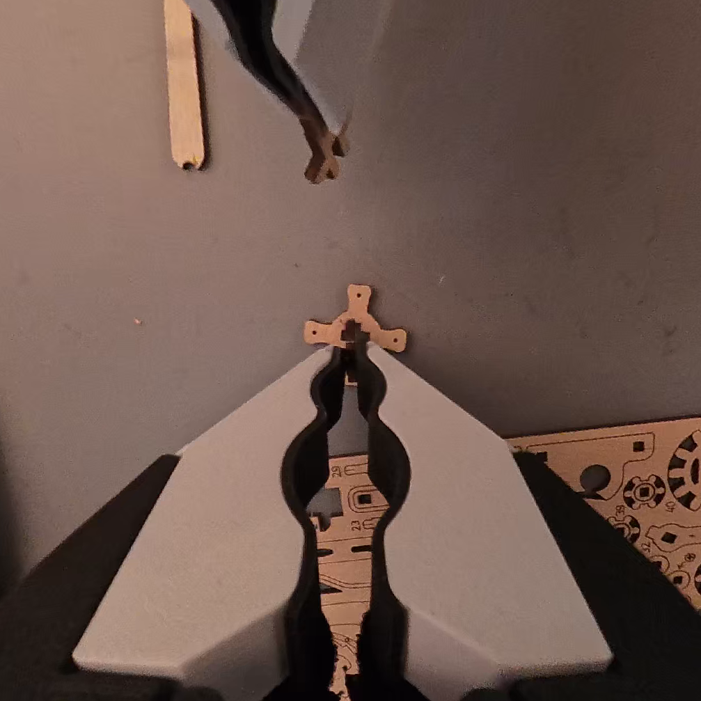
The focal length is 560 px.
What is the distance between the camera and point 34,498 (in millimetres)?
180

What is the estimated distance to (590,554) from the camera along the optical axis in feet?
0.245

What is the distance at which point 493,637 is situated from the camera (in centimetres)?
6.4

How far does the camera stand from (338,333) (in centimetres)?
16.5

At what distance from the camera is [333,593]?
0.595 ft

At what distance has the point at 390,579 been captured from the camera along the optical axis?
0.234ft

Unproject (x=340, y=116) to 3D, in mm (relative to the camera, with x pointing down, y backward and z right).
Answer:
(-40, -103, -2)

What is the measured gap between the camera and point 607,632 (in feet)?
0.210

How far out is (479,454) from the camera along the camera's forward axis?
9.4 cm

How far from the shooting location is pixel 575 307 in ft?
0.535

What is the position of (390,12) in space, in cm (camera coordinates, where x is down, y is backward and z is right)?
(-8.4, -15.1, 1.0)

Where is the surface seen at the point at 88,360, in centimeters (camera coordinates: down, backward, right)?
(0.5, -17.1, -7.9)
